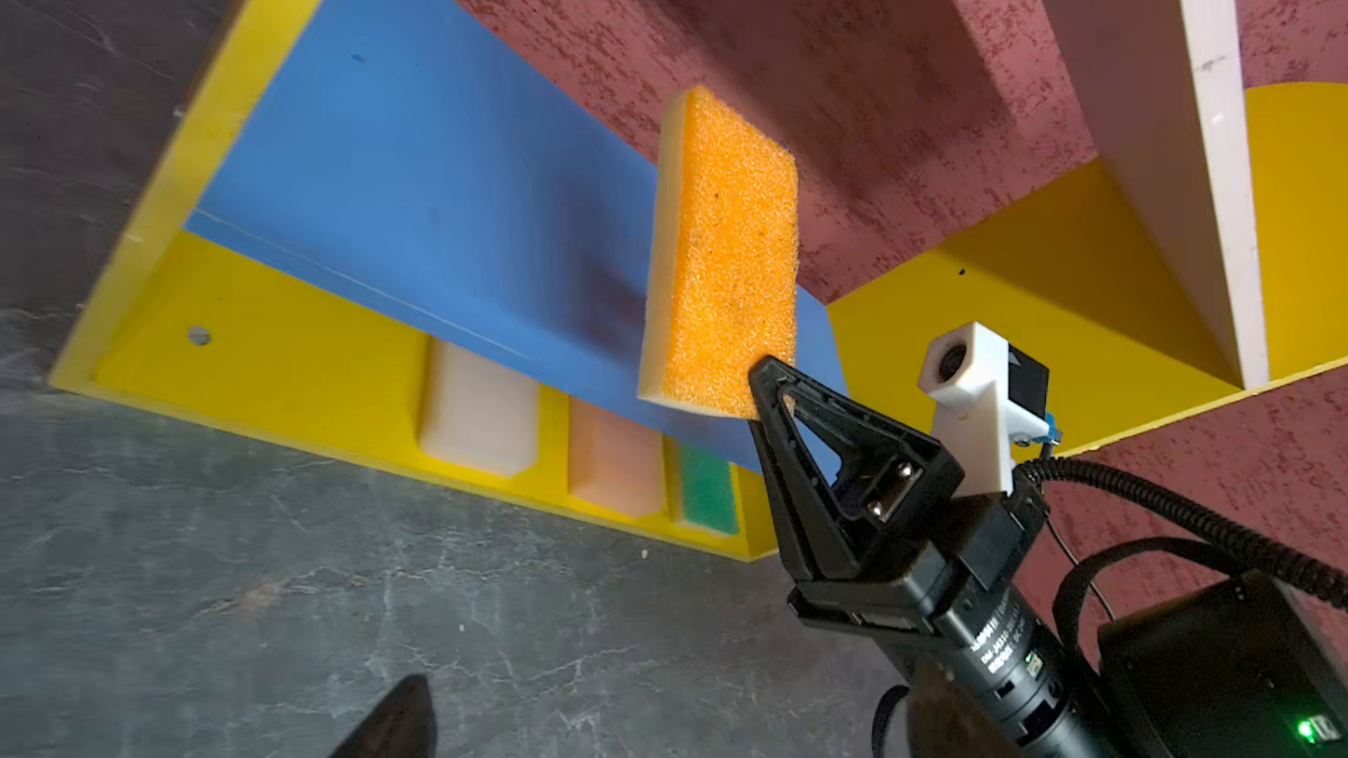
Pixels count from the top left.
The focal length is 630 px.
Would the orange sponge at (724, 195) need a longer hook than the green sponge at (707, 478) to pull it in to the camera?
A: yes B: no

B

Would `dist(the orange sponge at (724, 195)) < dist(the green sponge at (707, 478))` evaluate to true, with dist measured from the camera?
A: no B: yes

B

